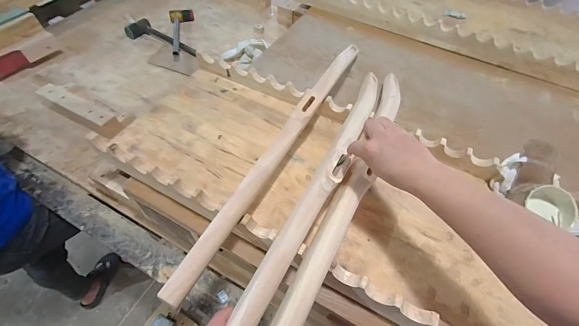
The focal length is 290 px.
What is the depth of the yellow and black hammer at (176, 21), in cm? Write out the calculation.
Edges: (173, 10), (177, 56)
True size across the view: about 18.4 cm
Size in pixels = sqrt((177 - 173)^2 + (56 - 10)^2) = 46 px
Distance = focal length * true size / size in pixels = 290 * 18.4 / 46 = 116.0 cm
